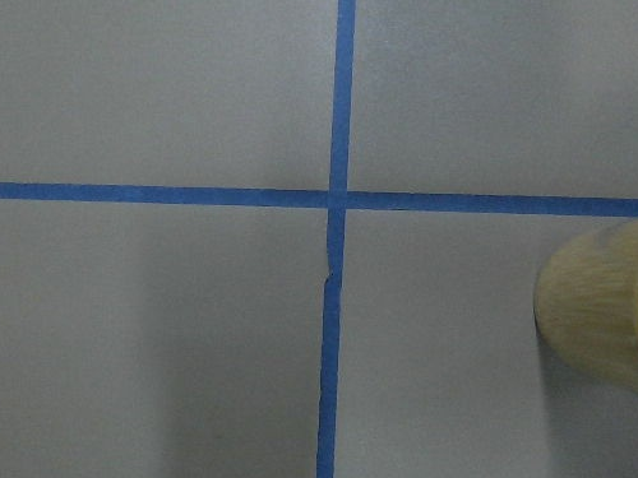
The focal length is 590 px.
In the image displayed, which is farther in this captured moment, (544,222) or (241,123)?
(241,123)

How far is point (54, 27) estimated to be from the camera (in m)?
0.36

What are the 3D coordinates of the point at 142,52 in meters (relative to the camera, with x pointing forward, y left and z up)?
(0.353, 0.104, 0.109)

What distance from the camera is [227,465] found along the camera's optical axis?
333 millimetres

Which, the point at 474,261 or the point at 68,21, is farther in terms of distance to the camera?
the point at 68,21

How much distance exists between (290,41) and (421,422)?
22.9 centimetres

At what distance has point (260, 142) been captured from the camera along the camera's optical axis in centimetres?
34.3

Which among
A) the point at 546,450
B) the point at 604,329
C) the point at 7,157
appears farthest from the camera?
the point at 7,157

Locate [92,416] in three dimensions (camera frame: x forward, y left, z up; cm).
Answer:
(34.3, 13.2, -10.4)

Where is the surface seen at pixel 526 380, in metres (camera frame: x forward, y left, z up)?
(0.319, -0.114, -0.078)

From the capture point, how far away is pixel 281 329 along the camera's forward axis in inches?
13.17

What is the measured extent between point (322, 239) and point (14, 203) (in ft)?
0.61

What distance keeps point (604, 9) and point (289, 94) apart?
0.592 feet

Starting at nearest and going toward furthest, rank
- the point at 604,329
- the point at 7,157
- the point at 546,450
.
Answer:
the point at 604,329, the point at 546,450, the point at 7,157

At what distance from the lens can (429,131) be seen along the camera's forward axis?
33.3 cm

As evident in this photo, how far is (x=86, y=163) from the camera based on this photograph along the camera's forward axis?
352 millimetres

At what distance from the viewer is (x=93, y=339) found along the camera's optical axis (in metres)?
0.35

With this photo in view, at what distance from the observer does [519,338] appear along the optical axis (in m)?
0.32

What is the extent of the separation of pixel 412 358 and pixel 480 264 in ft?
0.21

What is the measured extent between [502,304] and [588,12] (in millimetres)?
168

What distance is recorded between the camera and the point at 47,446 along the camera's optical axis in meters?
0.34

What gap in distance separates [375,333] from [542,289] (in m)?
0.09

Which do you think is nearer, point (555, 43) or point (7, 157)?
point (555, 43)
